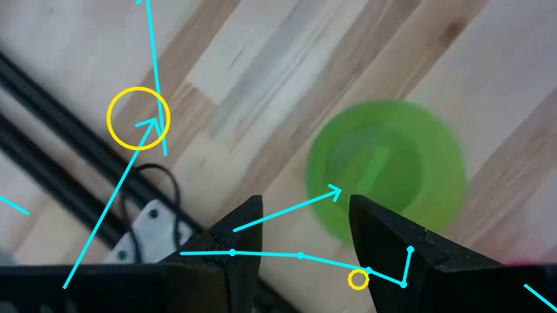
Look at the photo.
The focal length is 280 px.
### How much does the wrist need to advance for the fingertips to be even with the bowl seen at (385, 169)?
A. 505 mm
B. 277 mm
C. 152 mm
C

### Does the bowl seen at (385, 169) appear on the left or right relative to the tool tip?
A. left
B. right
B

